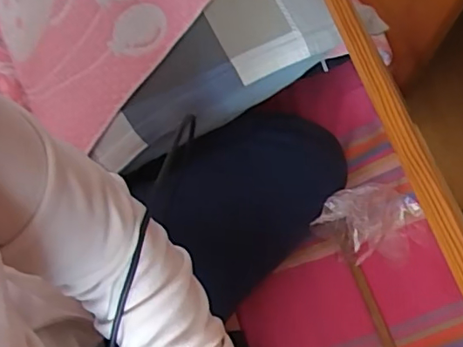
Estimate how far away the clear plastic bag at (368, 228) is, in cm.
66.1
